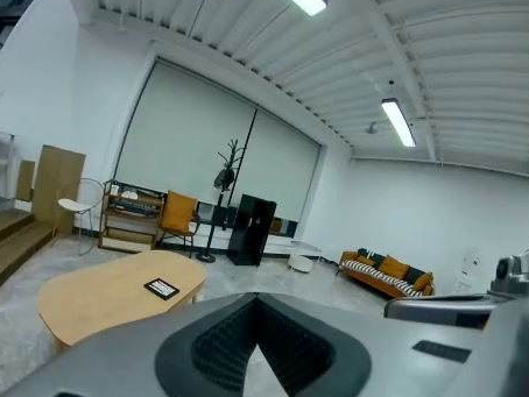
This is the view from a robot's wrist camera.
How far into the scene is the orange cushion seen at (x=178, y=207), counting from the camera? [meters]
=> 2.26
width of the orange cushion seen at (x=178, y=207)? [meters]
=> 0.37
